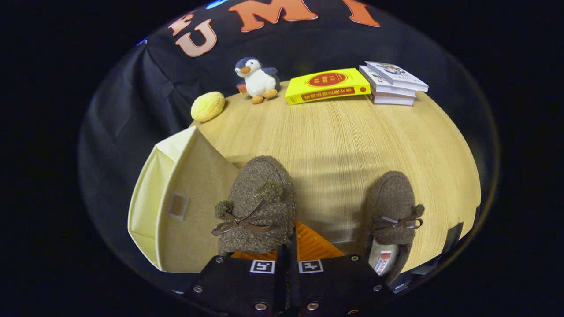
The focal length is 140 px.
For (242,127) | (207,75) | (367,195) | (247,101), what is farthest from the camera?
(207,75)

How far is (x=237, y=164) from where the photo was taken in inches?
13.67

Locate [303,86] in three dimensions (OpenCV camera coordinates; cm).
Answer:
(5.4, -28.4, 39.9)

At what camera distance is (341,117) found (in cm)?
33.6

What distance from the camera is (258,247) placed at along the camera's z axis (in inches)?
3.38

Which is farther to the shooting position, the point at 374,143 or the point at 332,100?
the point at 332,100

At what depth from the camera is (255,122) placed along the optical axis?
43.1 centimetres

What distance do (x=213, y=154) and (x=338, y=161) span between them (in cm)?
22.7

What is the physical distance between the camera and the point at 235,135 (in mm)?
425

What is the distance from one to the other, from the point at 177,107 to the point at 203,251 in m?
1.13

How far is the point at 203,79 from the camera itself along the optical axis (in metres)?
0.69

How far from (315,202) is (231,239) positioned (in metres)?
0.17

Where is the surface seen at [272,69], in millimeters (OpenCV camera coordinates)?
(-51, -387, 406)

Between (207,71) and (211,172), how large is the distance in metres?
0.88

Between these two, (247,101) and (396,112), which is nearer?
(396,112)

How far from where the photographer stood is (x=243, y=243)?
0.09m

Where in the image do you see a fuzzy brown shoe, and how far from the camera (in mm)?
[257, 207], 112 mm

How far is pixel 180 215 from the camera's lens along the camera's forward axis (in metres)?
0.13
